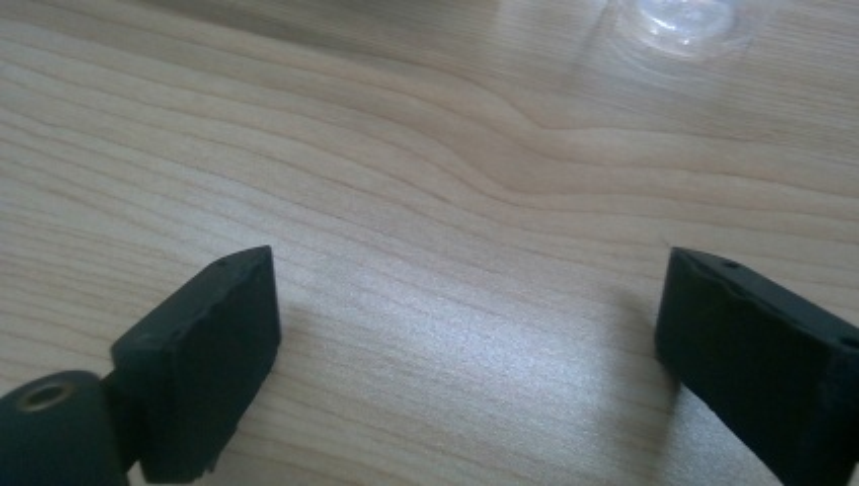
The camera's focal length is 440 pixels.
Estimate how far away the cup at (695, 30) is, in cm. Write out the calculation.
True span: about 4.8 cm
Edges: (618, 30), (758, 30)
Span in the image = 758 - 618 = 140 px
Distance = focal length * true span / span in the image = 440 * 4.8 / 140 = 15.1 cm
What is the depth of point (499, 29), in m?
0.150
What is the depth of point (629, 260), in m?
0.110
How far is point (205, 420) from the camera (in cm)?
6.3
